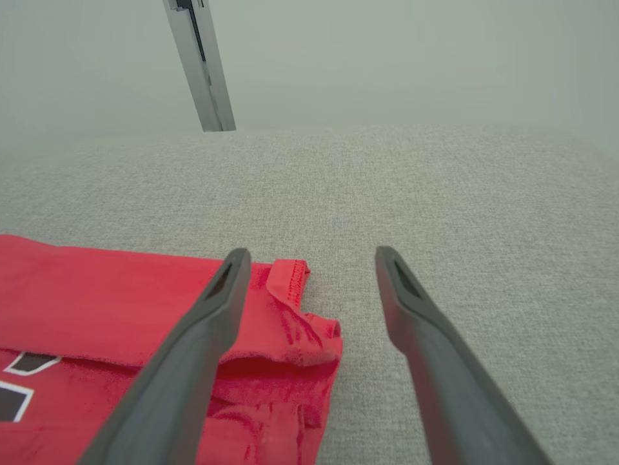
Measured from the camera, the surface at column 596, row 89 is 0.592 meters away.
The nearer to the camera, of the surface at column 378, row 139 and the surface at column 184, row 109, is the surface at column 378, row 139.
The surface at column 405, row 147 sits 0.324 meters from the camera.
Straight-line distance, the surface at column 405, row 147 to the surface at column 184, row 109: 0.527 meters.
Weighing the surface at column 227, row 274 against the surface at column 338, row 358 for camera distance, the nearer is the surface at column 227, row 274.
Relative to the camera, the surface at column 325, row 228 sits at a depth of 0.230 meters.
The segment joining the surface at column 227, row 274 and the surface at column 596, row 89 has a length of 0.806 meters.
